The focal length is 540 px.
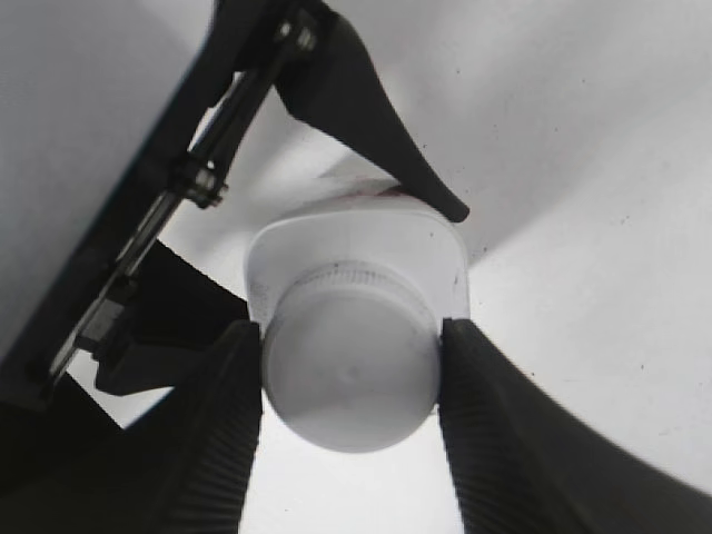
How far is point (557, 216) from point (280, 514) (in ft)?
0.627

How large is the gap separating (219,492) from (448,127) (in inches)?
6.62

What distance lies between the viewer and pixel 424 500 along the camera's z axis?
25.7 cm

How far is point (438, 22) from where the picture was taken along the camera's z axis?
21.0cm

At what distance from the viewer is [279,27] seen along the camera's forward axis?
12.3 centimetres

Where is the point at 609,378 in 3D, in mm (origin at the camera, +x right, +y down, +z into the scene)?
(107, 56, 235)

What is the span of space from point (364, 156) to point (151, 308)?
73 millimetres

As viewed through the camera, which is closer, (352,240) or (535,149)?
(352,240)

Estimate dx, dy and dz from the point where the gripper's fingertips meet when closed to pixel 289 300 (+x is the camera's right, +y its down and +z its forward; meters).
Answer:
(-0.014, -0.014, -0.003)

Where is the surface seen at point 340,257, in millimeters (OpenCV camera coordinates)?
(-4, 3, 131)

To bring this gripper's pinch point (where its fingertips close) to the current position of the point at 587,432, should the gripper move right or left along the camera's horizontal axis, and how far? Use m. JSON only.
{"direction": "right", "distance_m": 0.033}

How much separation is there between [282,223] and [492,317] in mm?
128

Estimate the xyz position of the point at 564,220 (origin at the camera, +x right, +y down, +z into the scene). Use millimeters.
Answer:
(83, -11, 222)

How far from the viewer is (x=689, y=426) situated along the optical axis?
236 mm

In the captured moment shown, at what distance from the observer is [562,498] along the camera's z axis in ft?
0.200

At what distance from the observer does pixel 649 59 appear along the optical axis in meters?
0.205

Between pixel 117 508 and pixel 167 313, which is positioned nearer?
pixel 117 508

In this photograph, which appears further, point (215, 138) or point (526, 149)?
point (526, 149)

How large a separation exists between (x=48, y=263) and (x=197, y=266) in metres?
0.186

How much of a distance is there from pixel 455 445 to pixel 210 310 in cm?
9.3

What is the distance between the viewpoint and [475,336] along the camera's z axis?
10.7 centimetres

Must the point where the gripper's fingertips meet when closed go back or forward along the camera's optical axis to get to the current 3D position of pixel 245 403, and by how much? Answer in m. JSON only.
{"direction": "back", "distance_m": 0.020}

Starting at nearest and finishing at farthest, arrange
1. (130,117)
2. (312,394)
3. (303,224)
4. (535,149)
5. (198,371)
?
(130,117) → (198,371) → (312,394) → (303,224) → (535,149)

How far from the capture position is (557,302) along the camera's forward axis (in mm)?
230

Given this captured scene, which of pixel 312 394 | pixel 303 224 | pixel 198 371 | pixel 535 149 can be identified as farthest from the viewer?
pixel 535 149

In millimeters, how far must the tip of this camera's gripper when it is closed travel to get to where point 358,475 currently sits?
160

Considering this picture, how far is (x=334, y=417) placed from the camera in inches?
4.61
